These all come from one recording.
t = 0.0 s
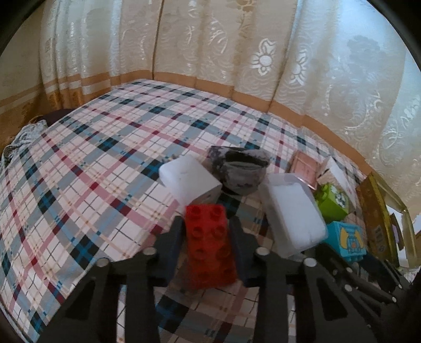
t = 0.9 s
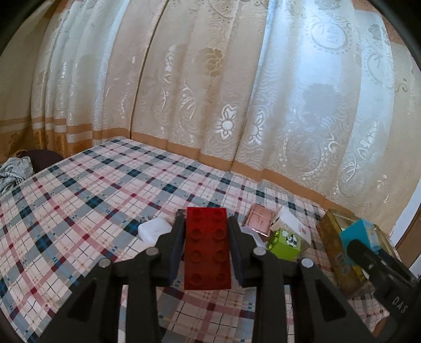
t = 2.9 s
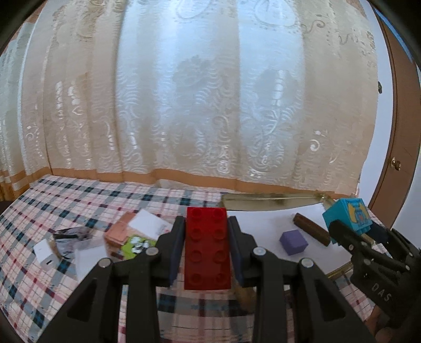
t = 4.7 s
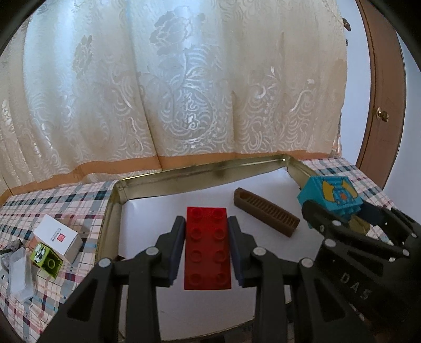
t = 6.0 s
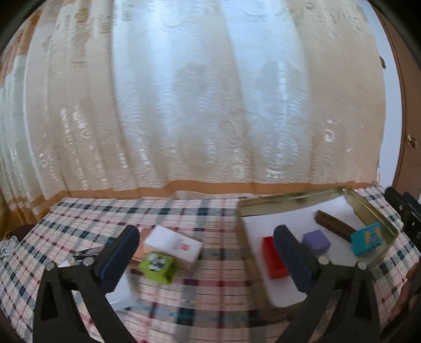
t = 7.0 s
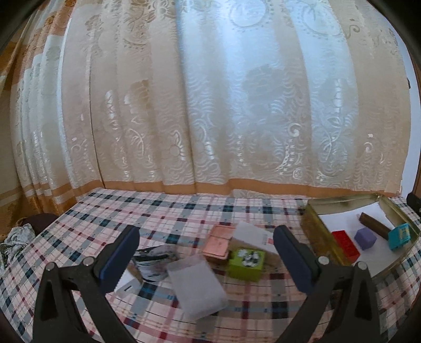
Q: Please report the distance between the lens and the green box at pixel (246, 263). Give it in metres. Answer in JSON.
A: {"estimate_m": 0.173}
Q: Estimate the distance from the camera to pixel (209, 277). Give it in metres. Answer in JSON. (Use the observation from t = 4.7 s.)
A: {"estimate_m": 0.086}
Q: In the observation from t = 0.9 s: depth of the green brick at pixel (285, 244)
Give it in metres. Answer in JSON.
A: {"estimate_m": 0.187}
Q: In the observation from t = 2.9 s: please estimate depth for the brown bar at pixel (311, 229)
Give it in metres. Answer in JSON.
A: {"estimate_m": 0.255}
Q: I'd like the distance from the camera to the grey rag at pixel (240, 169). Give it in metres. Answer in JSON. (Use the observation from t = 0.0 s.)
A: {"estimate_m": 0.142}
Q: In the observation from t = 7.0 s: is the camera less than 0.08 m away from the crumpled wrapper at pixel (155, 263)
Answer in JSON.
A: {"estimate": false}
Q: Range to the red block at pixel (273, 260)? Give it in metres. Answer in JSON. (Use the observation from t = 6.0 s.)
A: {"estimate_m": 0.176}
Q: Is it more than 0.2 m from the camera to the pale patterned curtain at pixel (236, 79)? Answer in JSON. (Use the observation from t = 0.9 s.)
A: {"estimate": true}
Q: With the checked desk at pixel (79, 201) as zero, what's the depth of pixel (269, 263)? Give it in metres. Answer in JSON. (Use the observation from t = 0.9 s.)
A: {"estimate_m": -0.127}
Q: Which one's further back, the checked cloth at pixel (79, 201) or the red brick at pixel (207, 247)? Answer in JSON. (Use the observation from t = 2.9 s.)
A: {"estimate": "checked cloth"}
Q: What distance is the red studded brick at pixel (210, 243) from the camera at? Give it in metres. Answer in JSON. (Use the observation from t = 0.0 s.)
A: {"estimate_m": 0.102}
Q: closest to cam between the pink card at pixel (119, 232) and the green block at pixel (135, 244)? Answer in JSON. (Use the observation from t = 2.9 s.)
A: {"estimate": "green block"}
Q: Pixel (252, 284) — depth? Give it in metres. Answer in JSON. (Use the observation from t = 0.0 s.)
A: {"estimate_m": 0.064}
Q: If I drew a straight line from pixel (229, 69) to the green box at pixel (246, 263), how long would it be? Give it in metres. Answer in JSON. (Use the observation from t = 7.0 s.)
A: {"estimate_m": 0.364}
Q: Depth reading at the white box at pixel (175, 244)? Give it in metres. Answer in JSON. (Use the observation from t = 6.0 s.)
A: {"estimate_m": 0.215}
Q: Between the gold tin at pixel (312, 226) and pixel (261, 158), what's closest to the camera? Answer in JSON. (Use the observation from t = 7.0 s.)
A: {"estimate": "gold tin at pixel (312, 226)"}
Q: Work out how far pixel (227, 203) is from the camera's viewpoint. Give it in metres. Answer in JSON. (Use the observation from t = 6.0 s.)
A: {"estimate_m": 0.350}
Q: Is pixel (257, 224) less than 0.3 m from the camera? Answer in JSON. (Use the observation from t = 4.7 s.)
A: {"estimate": true}
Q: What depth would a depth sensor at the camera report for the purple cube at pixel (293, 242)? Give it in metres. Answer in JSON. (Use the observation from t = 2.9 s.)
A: {"estimate_m": 0.219}
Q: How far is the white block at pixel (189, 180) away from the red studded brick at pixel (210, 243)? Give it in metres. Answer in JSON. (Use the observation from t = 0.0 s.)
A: {"estimate_m": 0.057}
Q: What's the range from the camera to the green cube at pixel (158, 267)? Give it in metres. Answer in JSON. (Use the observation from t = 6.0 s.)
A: {"estimate_m": 0.181}
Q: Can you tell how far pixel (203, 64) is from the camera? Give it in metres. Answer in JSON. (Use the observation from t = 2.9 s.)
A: {"estimate_m": 0.253}
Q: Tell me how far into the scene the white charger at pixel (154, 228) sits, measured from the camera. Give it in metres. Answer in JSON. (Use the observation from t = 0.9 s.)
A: {"estimate_m": 0.175}
